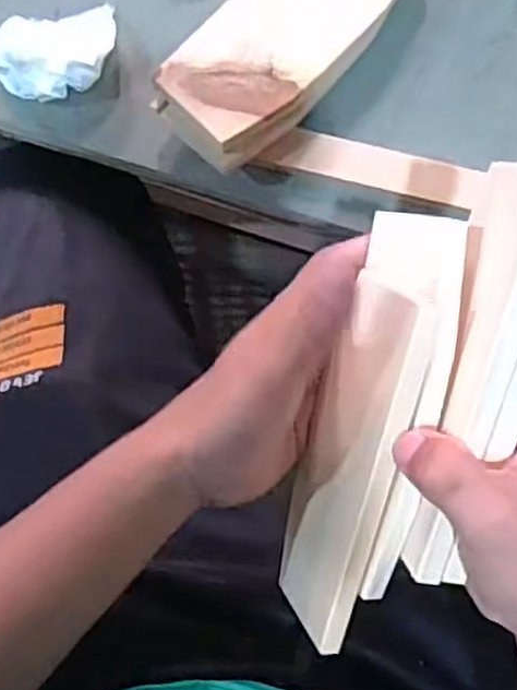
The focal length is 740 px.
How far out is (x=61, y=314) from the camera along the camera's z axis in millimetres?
471

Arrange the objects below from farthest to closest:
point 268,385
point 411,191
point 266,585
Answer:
1. point 411,191
2. point 266,585
3. point 268,385

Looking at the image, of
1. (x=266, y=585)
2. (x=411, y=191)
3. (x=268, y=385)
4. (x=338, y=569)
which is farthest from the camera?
(x=411, y=191)

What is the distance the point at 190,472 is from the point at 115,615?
4.57 inches

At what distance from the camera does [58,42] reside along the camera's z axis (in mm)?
483

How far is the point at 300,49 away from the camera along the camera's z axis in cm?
46.7

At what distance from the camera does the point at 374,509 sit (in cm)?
33.3

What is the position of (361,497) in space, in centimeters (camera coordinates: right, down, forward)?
(4.8, 7.1, 33.3)

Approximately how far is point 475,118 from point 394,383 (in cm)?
25.6

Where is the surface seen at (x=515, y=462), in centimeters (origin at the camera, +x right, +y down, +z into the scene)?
(10.9, 5.0, 30.5)

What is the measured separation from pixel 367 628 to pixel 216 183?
0.964ft

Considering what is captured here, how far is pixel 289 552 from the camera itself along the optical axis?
1.307ft

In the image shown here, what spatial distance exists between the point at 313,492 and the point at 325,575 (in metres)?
0.044

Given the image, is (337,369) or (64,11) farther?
(64,11)

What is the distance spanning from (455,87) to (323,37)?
96mm

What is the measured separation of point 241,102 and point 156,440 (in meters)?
0.227

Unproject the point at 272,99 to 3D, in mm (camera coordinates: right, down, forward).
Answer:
(9, -141, 460)

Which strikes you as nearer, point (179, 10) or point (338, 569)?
point (338, 569)

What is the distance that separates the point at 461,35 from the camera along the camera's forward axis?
50.3 cm

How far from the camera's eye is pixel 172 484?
32.7 cm

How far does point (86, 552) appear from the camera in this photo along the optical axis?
1.079ft

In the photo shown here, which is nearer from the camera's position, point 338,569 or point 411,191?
point 338,569

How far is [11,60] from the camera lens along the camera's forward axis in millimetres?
482
